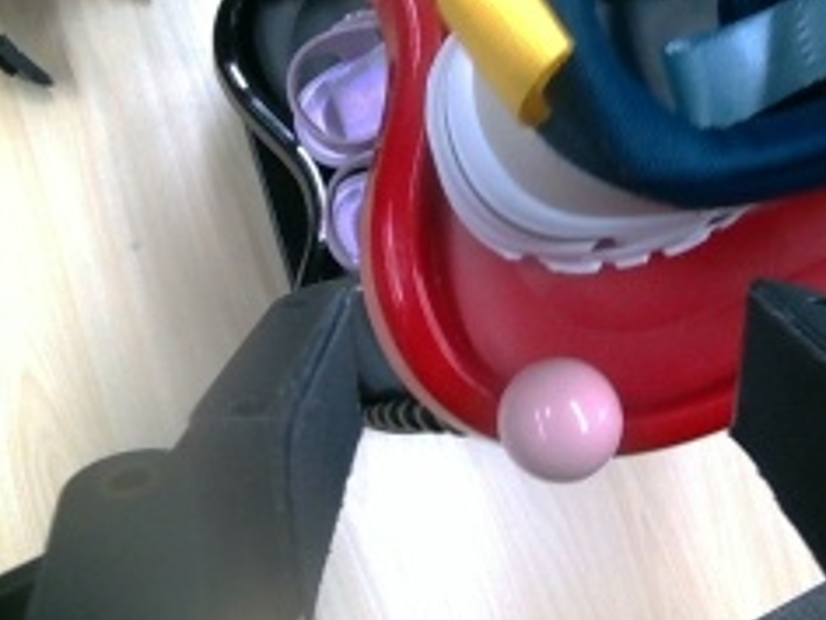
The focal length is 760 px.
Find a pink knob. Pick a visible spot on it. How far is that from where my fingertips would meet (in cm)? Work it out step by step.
Where the fingertips would meet: pixel (541, 348), depth ~ 11.2 cm
Pink knob: pixel (558, 408), depth ~ 18.4 cm
Ahead = object depth - fingertip depth = 18.4 - 11.2 = 7.2 cm
Right of the fingertips ~ 1.0 cm
Down from the fingertips ~ 2.0 cm
Total distance = sqrt(ahead**2 + right**2 + down**2) = sqrt(7.2**2 + 1.0**2 + 2.0**2) = 7.5 cm
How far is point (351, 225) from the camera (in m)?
0.391
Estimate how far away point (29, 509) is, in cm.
44.5
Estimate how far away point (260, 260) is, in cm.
50.4
